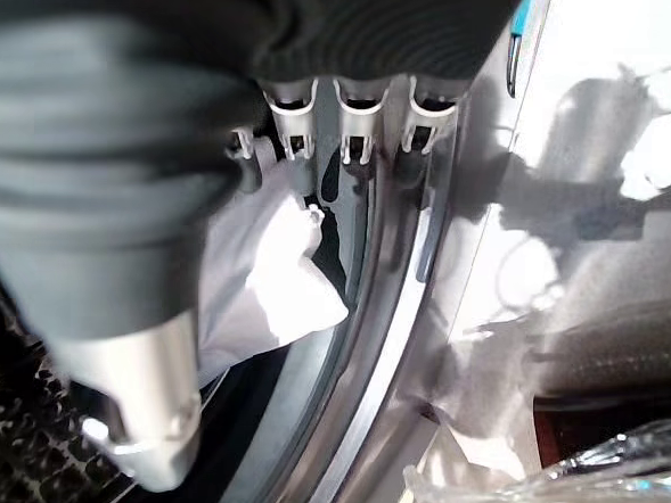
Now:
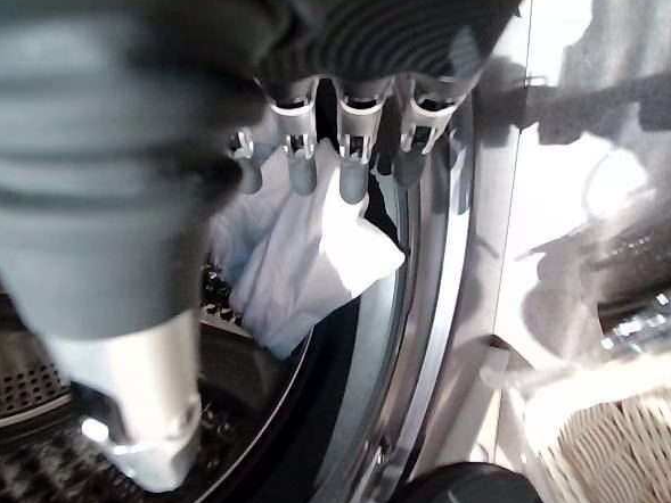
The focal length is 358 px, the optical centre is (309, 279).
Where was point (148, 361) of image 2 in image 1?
on the gripper
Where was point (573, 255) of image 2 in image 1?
[518, 341]
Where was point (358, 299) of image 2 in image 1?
[286, 348]
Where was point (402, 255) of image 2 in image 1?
[346, 310]
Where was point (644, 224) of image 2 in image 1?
[589, 327]
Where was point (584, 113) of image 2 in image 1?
[553, 206]
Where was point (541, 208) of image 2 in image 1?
[496, 289]
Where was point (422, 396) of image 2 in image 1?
[337, 470]
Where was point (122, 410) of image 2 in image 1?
on the gripper
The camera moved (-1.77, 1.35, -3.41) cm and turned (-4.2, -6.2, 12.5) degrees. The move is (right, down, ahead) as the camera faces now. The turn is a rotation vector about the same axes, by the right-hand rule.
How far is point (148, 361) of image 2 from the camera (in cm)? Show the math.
Same point in image 1: it moves with the camera, so can't triangulate
Estimated depth ~ 6.9 cm
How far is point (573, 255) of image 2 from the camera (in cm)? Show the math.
Same point in image 1: (518, 341)
Lens distortion: small
Without the rotation = (518, 341) rotated by (4.2, 6.2, -12.5) degrees = (578, 264)
Parallax in y = 264 - 255 = 9 px, too small to triangulate
Estimated depth ~ 44.9 cm
